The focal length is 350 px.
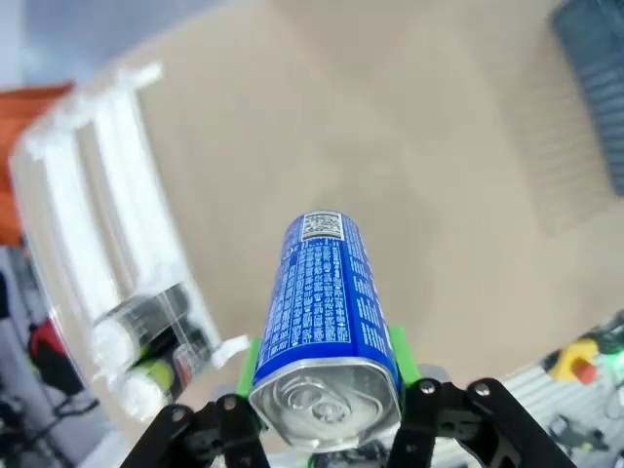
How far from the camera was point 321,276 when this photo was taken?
13.8 centimetres

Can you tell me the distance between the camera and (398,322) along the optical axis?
40.0cm

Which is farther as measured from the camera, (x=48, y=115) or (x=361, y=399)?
(x=48, y=115)

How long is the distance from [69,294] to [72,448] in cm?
211.7

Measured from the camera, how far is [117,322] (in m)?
0.278

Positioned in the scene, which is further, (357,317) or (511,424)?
(357,317)

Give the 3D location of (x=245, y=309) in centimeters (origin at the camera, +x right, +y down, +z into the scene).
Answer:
(-8.1, 8.4, 41.4)

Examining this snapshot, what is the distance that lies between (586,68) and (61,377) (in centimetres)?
194.4

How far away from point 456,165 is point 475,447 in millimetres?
340

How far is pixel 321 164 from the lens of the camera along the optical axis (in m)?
0.385

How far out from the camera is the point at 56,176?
0.410 m

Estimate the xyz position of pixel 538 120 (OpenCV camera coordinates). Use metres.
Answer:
(0.277, -0.146, 0.354)

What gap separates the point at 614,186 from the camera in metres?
0.349

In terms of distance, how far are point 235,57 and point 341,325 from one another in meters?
0.375

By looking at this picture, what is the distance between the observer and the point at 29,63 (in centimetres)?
110.3

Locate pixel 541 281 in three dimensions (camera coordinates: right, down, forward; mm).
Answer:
(288, 52, 378)

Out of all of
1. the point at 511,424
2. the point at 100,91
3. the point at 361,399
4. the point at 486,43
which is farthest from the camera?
the point at 100,91

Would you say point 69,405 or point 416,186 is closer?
point 416,186

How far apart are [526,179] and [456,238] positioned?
0.115 metres

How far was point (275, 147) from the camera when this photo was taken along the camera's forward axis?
0.387 metres

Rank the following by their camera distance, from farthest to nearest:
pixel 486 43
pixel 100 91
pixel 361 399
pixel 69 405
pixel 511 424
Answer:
pixel 69 405 > pixel 100 91 > pixel 486 43 > pixel 361 399 > pixel 511 424

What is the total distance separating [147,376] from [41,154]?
378 millimetres

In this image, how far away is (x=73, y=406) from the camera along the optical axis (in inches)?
57.56
